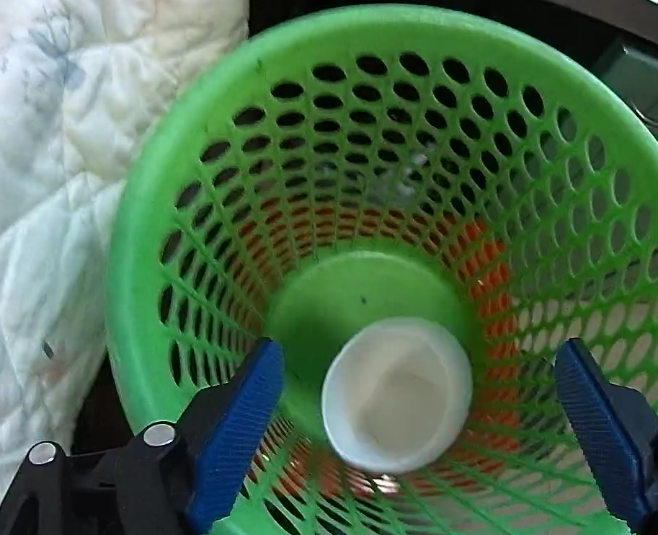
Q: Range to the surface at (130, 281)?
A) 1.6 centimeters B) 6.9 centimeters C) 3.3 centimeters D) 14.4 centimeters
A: D
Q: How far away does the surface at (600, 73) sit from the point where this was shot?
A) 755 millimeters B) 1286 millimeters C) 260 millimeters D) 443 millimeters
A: C
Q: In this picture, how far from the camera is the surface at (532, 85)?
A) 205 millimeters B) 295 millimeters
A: A
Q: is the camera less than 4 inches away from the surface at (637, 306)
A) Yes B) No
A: B
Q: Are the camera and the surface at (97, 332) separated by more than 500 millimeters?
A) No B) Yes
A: A
